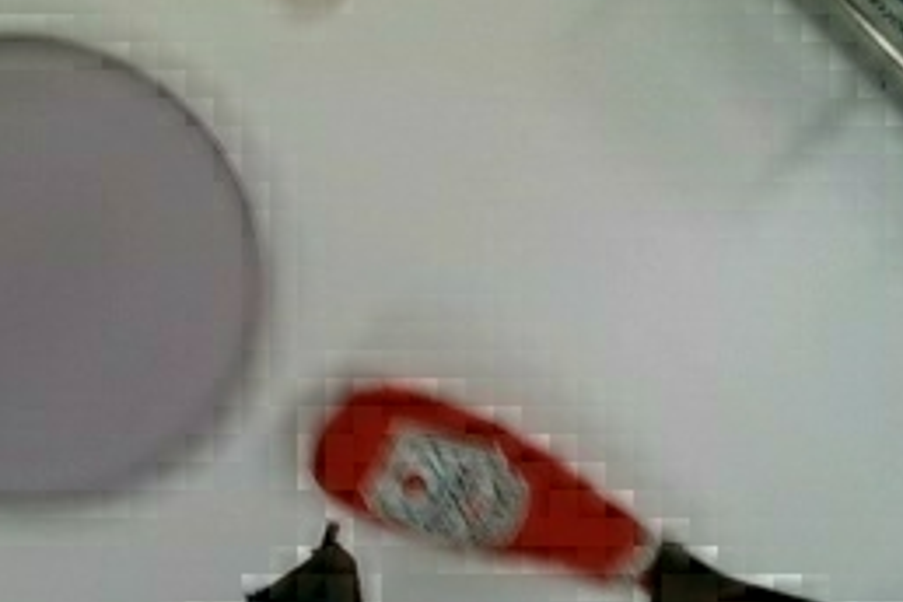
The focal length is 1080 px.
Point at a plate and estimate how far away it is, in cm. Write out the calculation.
Location: (19, 264)
Edge pixels: (19, 36), (19, 495)
Span in the image = 495 − 36 = 459 px
Actual span ≈ 22.1 cm
Distance = focal length × actual span / span in the image = 1080 × 22.1 / 459 = 52.0 cm
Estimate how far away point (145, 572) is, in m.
0.56
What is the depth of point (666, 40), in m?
0.57
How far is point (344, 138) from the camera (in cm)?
56.3
